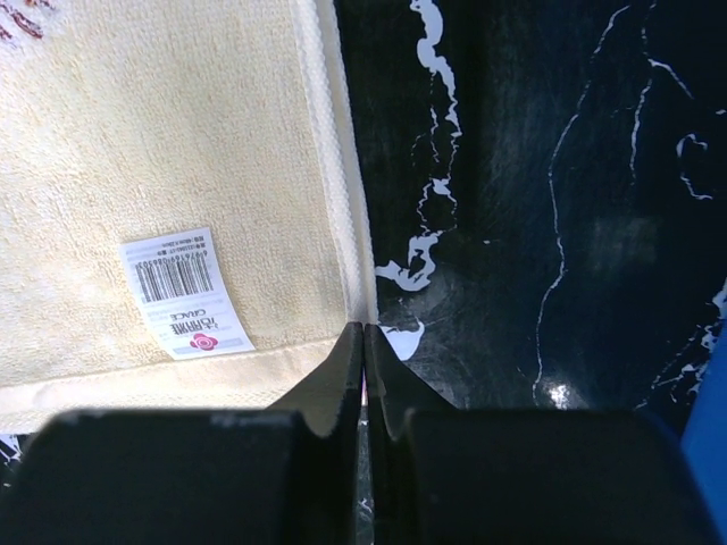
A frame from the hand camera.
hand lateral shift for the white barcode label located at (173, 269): 58 mm to the left
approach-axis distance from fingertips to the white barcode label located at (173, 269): 8 mm
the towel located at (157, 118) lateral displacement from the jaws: 53 mm to the left
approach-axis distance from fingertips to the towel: 24 mm
